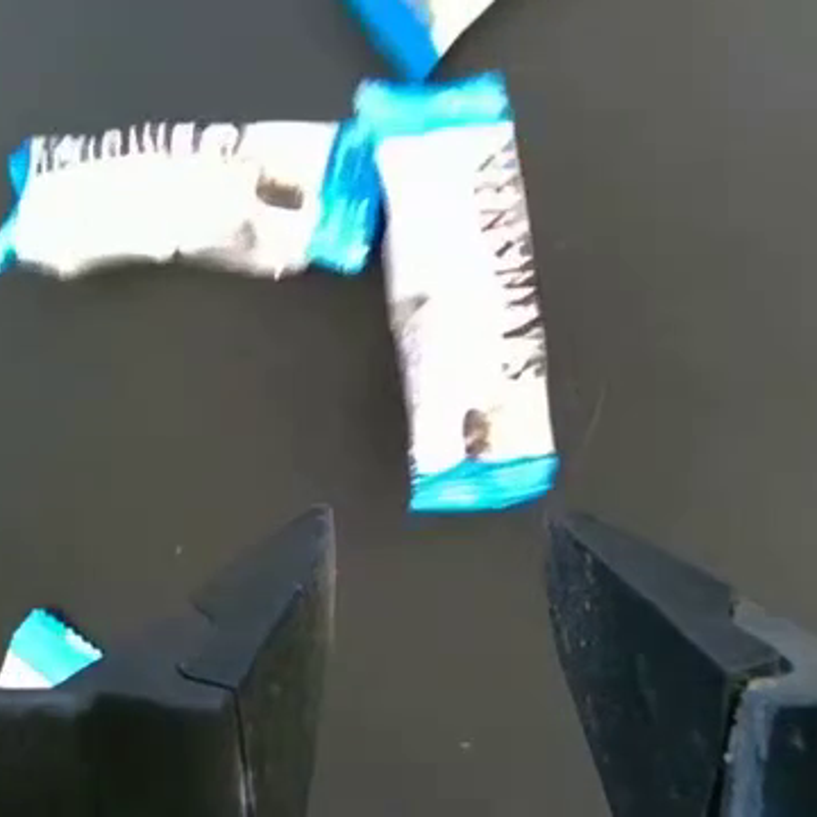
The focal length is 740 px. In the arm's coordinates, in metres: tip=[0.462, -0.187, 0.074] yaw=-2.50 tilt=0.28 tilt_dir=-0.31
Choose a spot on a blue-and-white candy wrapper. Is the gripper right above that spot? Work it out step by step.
Blue-and-white candy wrapper: pixel (468, 330)
Where the gripper would land: (469, 463)
Gap right in the picture ≈ -0.001 m
Gap up in the picture ≈ 0.029 m
Picture right, in the arm's axes = (cos(yaw), sin(yaw)) = (cos(-2.50), sin(-2.50)) = (-0.801, -0.598)
Picture up, in the arm's axes = (-sin(yaw), cos(yaw)) = (0.598, -0.801)
Move = gap right × picture right + gap up × picture up = -0.001 × (-0.801, -0.598) + 0.029 × (0.598, -0.801) = (0.018, -0.023) m
Target = tip + move = (0.462, -0.187) + (0.018, -0.023) = (0.480, -0.210) m
Length of the move = √(0.018² + (-0.023)²) = 0.029 m
Lined up (within 0.02 m)? 0.029 ≥ 0.02, so no
